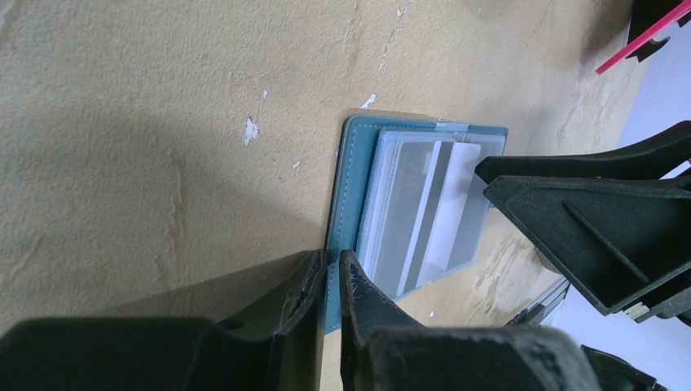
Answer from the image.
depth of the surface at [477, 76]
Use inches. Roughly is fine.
8 in
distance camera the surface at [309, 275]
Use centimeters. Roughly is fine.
11 cm
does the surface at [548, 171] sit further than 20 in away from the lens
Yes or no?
No
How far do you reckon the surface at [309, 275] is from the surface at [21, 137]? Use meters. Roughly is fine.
0.08 m
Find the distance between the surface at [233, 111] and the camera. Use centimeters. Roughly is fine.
10 cm
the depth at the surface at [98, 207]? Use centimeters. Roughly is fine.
9 cm
